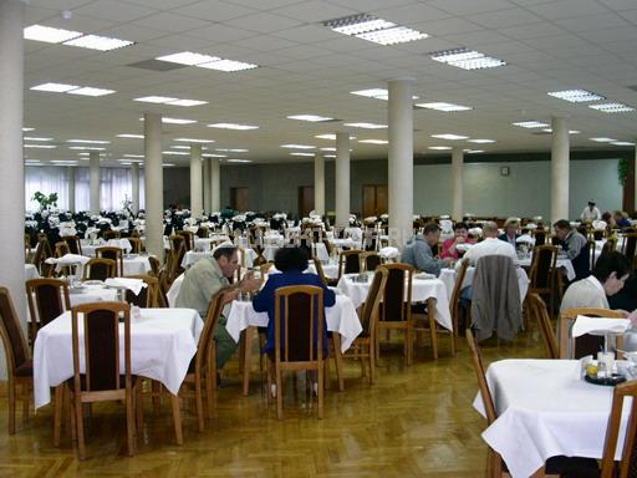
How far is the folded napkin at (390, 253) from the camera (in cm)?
776.1
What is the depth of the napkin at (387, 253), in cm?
776.1
